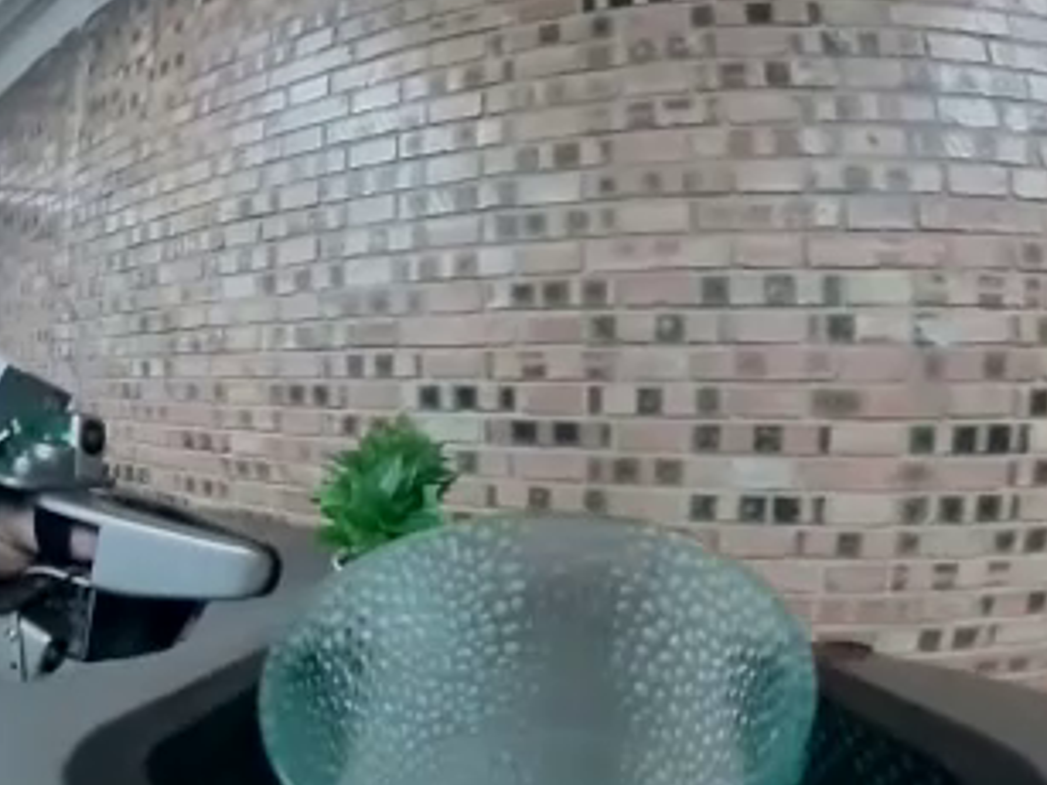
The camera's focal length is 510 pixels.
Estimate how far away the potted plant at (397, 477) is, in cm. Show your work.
True size ~ 17.8 cm
Edges: (321, 509), (444, 458)
Size in the image = sqrt((444 - 321)**2 + (509 - 458)**2) = 133 px
Depth = focal length * true size / size in the image = 510 * 17.8 / 133 = 68.3 cm
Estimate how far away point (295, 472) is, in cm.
106.3
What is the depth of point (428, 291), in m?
0.938
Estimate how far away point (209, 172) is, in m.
1.079
